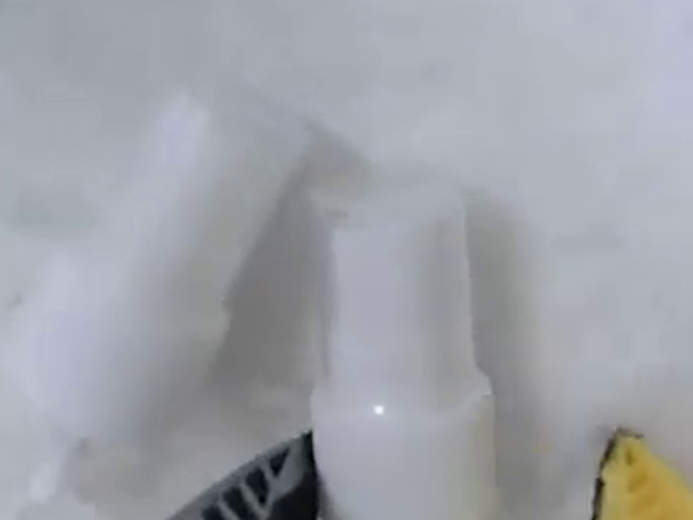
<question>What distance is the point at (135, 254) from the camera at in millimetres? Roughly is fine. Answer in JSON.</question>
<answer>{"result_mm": 116}</answer>
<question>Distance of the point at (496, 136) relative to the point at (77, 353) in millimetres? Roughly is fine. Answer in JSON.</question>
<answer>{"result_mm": 60}</answer>
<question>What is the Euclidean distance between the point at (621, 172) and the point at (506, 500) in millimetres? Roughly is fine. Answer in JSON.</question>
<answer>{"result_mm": 50}</answer>
